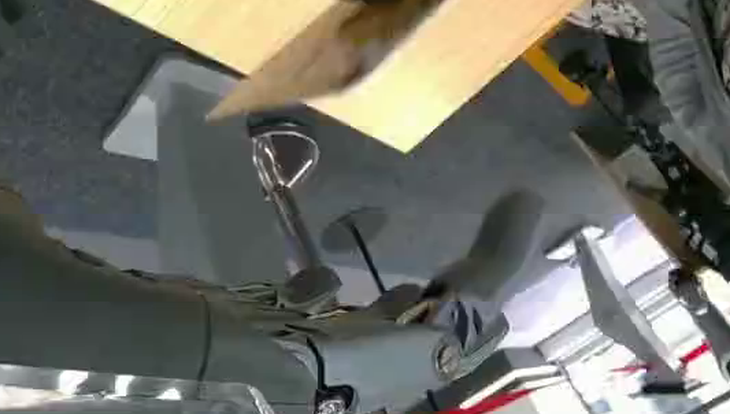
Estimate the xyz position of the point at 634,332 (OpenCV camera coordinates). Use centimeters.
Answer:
(163.7, 75.8, 357.2)

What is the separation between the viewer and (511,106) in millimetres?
2239

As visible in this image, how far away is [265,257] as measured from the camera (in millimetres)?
1279

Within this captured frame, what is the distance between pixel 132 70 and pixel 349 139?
2.634 ft

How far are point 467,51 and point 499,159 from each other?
2.080 meters

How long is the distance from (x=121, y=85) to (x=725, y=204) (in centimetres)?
172.2

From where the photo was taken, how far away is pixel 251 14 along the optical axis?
1.376 feet

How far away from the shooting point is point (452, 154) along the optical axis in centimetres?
235.3

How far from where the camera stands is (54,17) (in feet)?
3.789

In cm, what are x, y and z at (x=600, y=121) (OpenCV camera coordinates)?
(108.5, -39.5, 267.1)

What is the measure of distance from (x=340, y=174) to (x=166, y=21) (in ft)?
5.698

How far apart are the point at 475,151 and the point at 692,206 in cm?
85.8

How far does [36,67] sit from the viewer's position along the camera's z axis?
4.055 ft

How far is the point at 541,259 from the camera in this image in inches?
158.63

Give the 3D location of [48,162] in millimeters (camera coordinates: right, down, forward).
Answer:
(-781, -112, 1480)

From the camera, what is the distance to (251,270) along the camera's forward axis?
1230 mm

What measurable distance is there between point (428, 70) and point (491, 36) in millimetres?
68

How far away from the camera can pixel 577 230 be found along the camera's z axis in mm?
3901
